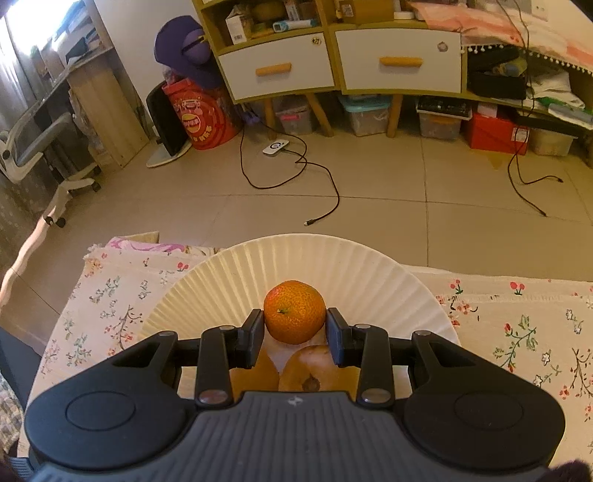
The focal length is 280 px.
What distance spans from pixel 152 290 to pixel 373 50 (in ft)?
2.59

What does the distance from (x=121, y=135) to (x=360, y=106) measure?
134.8 cm

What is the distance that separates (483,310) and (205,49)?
3.458ft

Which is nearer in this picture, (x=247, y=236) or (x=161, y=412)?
(x=161, y=412)

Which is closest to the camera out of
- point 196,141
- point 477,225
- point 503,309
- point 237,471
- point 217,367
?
point 237,471

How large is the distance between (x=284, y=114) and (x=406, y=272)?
924mm

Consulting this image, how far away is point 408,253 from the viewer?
58.3 cm

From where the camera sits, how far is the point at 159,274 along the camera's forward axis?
25.8 centimetres

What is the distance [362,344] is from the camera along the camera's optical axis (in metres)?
0.10

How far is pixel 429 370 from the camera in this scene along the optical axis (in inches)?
2.49

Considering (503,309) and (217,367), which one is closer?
(217,367)

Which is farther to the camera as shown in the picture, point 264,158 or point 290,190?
point 264,158

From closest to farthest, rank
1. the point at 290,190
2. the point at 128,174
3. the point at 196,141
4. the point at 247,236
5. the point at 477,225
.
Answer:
the point at 477,225, the point at 247,236, the point at 290,190, the point at 196,141, the point at 128,174

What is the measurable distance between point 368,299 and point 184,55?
1.05 metres

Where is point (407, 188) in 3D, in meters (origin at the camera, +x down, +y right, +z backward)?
(-0.174, 0.311, -0.697)

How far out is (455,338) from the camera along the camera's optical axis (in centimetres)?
12.4

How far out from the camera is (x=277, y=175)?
2.808 feet

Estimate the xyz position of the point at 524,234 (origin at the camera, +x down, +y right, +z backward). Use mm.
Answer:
(-43, 581, -513)

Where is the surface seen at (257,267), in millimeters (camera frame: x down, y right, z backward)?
(11, -26, -192)

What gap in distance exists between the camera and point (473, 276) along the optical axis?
17.9 centimetres

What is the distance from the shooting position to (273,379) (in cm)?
14.4

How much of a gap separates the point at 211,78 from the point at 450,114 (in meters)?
0.85

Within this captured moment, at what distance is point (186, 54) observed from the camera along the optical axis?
29.60 inches
